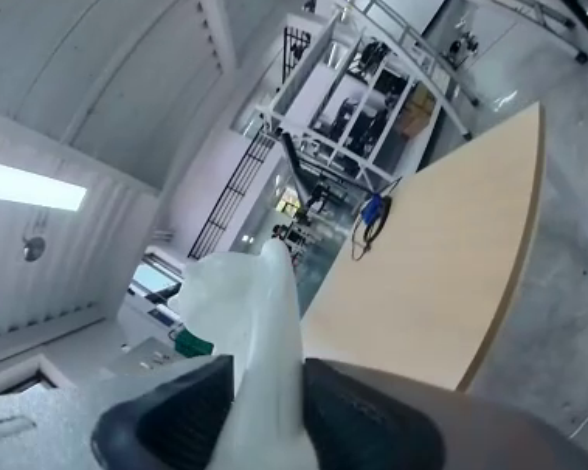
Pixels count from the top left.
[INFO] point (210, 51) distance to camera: 2.09 m.
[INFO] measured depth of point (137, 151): 1.93 m.
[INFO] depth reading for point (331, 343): 0.74 m.
